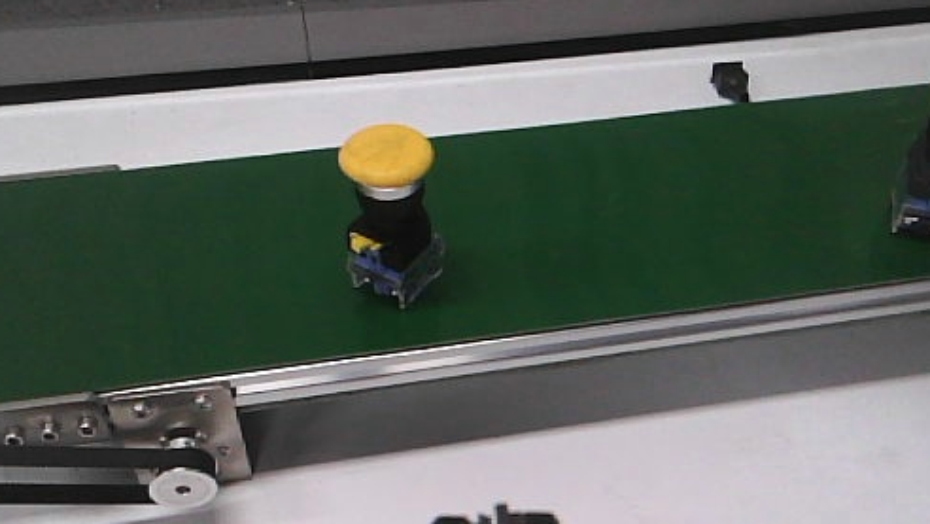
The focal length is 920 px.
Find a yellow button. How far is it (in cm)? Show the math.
Location: (384, 154)
Opposite edges: (339, 156), (433, 156)
Size in pixels = 433 - 339 = 94 px
Real size: about 3.8 cm
Distance = focal length * real size / size in pixels = 920 * 3.8 / 94 = 37.2 cm
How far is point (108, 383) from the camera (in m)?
0.384
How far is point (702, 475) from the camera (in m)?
0.440
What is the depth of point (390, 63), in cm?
66.6
